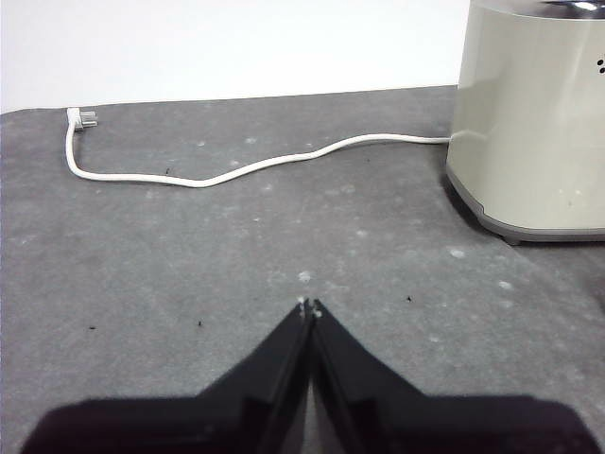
**what is distance between the unplugged plug at (78, 119) and the toaster at (529, 123)
Give it in centimetres.**
Roughly 56.1 cm.

**Is the toaster at (529, 123) nearer the camera than the unplugged plug at (78, 119), or is it the reverse?**
The toaster is closer to the camera.

**Which sits further from the lens, pixel (248, 165) or pixel (339, 286)?**
Pixel (248, 165) is farther.

**Need depth of pixel (281, 113) from the camera. Give it in centimetres.**
Close to 63.8 cm.

